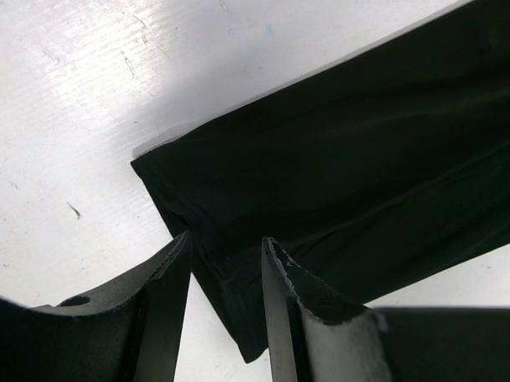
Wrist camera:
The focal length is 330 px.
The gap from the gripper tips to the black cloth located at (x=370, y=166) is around 14.7 cm.
